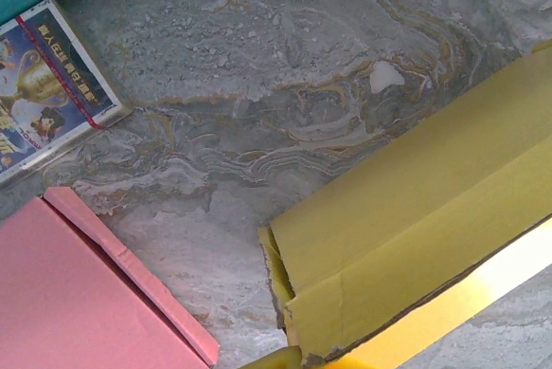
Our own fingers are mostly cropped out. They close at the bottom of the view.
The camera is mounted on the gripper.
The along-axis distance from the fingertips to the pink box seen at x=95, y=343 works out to 83 mm.
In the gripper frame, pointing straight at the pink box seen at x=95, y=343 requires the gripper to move down.
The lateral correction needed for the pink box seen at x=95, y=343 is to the left.
